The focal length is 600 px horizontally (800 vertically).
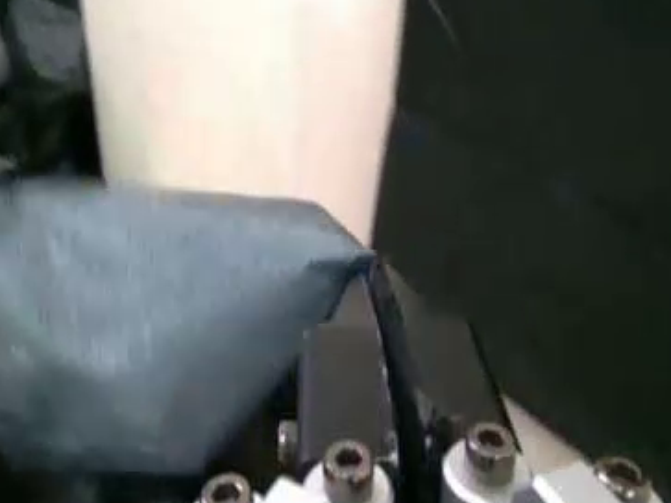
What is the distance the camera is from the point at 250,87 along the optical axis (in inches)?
20.21

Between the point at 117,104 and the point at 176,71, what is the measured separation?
0.135 meters

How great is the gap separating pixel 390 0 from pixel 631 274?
0.194m

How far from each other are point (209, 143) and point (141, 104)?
0.106 m

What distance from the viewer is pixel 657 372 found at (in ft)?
1.039

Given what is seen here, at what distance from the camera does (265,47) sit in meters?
0.485

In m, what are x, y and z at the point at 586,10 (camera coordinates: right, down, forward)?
(0.120, -0.086, 0.296)

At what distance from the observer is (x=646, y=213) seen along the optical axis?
302 millimetres

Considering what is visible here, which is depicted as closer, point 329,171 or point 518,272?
point 518,272

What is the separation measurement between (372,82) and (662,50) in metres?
0.198

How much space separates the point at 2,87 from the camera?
2.112 ft

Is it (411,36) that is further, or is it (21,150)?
(21,150)

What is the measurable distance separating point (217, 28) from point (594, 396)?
0.360 m

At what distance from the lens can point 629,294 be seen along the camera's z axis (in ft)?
1.041

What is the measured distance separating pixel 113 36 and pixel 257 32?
0.222 meters

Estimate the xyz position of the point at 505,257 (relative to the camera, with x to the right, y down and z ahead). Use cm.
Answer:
(10.1, 0.3, 36.2)

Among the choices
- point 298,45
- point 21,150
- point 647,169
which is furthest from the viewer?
point 21,150

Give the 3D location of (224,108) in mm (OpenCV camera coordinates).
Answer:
(-100, -96, 544)

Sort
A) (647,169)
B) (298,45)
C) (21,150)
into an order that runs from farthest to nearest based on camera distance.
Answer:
(21,150), (298,45), (647,169)

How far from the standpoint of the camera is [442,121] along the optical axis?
371 millimetres

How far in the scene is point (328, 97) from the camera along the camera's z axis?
46.4cm

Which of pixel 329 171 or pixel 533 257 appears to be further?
pixel 329 171

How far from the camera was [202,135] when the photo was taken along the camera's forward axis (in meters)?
0.582
